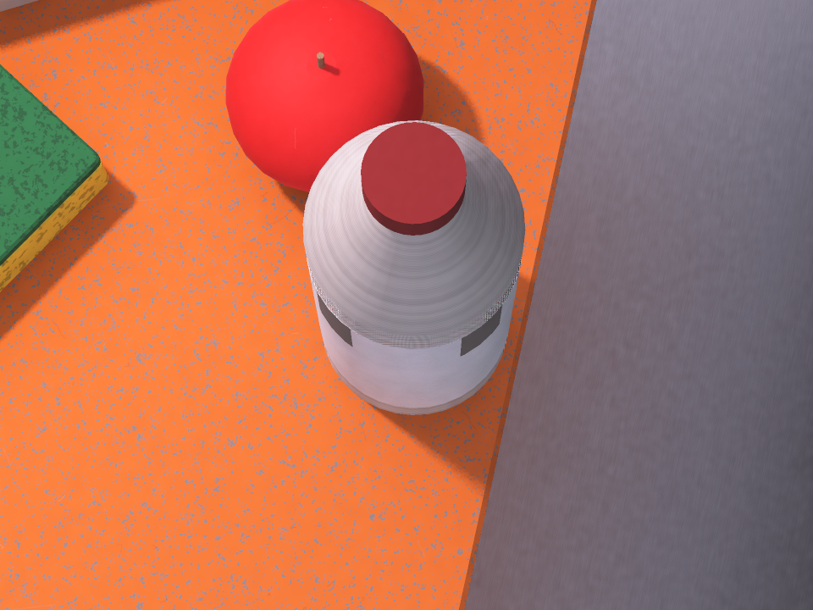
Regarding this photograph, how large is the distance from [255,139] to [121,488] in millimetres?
136

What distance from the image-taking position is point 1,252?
82.4 cm

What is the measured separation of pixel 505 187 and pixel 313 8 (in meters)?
0.141

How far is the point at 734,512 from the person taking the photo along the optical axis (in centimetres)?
175.5

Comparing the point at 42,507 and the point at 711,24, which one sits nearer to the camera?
the point at 42,507

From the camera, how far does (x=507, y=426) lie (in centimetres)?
177.1

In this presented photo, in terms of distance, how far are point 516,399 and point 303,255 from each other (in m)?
0.934

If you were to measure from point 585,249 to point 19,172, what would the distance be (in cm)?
101.0

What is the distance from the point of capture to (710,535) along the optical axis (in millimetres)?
1751

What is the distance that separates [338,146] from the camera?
0.805 metres

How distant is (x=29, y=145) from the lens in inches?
32.79

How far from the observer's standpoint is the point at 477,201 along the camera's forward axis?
2.246 ft

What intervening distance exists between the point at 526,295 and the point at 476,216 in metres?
0.170

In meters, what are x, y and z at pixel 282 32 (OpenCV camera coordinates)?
(-0.043, -0.095, 0.808)

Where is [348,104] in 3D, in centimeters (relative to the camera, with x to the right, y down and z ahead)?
(-2.0, -7.0, 80.1)

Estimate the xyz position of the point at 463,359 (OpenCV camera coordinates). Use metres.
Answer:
(0.019, 0.018, 0.761)

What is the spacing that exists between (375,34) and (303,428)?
0.478 ft

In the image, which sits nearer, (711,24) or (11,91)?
(11,91)

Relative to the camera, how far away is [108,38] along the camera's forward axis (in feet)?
2.865

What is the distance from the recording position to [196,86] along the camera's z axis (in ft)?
2.851
